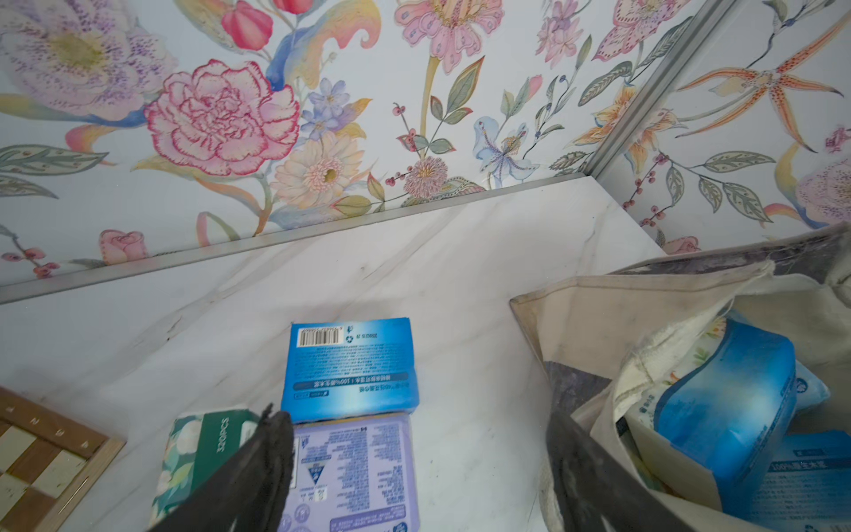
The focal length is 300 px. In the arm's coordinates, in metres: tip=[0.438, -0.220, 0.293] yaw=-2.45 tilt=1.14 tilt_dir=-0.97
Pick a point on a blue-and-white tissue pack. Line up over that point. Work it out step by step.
Blue-and-white tissue pack: pixel (710, 420)
Where the gripper would land: (373, 479)
Error right in the picture: about 0.251 m
Error up in the picture: about 0.031 m
Picture right, in the arm's axes = (cos(yaw), sin(yaw)) = (cos(-2.45), sin(-2.45)) = (-0.770, -0.638)
Picture up, in the arm's axes = (-sin(yaw), cos(yaw)) = (0.638, -0.770)
Move = error right * picture right + error up * picture up = 0.251 * (-0.770, -0.638) + 0.031 * (0.638, -0.770) = (-0.173, -0.184) m
Goal = tip + move = (0.438, -0.220) + (-0.173, -0.184) = (0.265, -0.404) m
Distance to move = sqrt((-0.173)^2 + (-0.184)^2) = 0.253 m
Already lined up (within 0.02 m)? 0.253 >= 0.02, so no
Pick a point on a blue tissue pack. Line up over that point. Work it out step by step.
Blue tissue pack: pixel (350, 361)
Where the gripper would land: (373, 479)
Error right in the picture: about -0.034 m
Error up in the picture: about 0.093 m
Picture right, in the arm's axes = (cos(yaw), sin(yaw)) = (cos(-2.45), sin(-2.45)) = (-0.770, -0.638)
Picture up, in the arm's axes = (-sin(yaw), cos(yaw)) = (0.638, -0.770)
Move = error right * picture right + error up * picture up = -0.034 * (-0.770, -0.638) + 0.093 * (0.638, -0.770) = (0.086, -0.050) m
Goal = tip + move = (0.438, -0.220) + (0.086, -0.050) = (0.524, -0.270) m
Distance to move = sqrt(0.086^2 + (-0.050)^2) = 0.099 m
Already lined up (within 0.02 m)? 0.099 >= 0.02, so no
